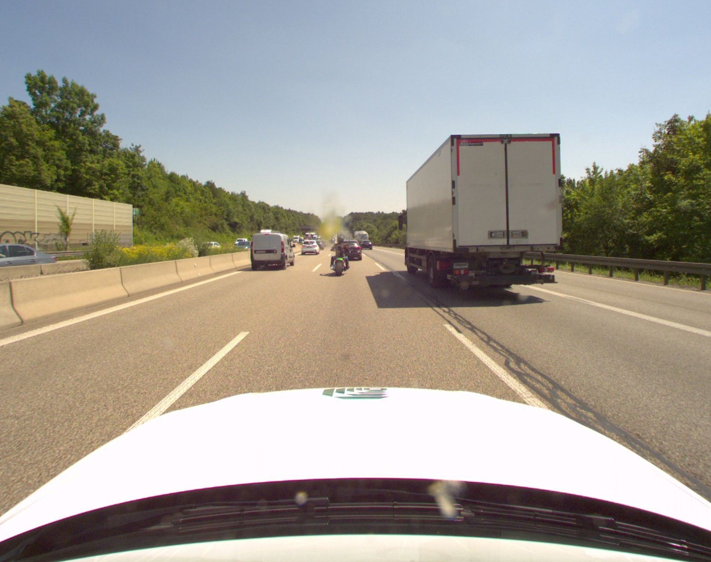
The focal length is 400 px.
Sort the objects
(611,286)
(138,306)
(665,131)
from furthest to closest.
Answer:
(665,131), (611,286), (138,306)

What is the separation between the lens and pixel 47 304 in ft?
26.7

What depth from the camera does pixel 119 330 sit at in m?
6.93

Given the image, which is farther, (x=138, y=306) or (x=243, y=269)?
(x=243, y=269)

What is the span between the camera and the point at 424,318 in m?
7.58

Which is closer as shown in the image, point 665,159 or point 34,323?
point 34,323

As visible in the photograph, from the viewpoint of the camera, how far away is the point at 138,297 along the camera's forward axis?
10.8 m

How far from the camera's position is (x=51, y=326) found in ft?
24.0

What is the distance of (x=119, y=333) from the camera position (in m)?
6.66

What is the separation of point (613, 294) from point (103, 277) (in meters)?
13.1

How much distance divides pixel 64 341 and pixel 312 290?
661cm

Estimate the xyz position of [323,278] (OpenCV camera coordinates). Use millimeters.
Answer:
(-1241, -147, 15451)

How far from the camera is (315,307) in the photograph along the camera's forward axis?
8.91 metres

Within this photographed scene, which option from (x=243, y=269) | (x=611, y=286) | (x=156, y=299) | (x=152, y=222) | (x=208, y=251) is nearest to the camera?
(x=156, y=299)

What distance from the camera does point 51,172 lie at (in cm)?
3664

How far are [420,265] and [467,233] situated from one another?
6.42m

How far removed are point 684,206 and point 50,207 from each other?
1794 inches

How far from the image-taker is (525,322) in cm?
711

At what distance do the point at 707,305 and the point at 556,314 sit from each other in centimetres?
369

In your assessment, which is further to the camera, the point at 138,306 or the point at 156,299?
the point at 156,299

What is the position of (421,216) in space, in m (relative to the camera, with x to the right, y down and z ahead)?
(2.23, -2.18, 13.30)

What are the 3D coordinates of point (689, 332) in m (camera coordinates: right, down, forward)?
(5.10, 0.75, 6.26)

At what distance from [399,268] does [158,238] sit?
58898 millimetres
